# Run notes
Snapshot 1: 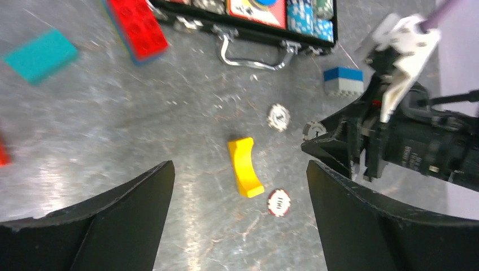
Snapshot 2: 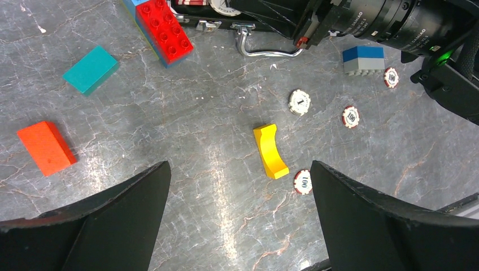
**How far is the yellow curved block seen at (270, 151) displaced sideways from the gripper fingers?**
right: 0.043 metres

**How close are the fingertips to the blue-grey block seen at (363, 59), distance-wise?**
0.357 metres

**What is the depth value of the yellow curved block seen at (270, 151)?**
0.361 metres

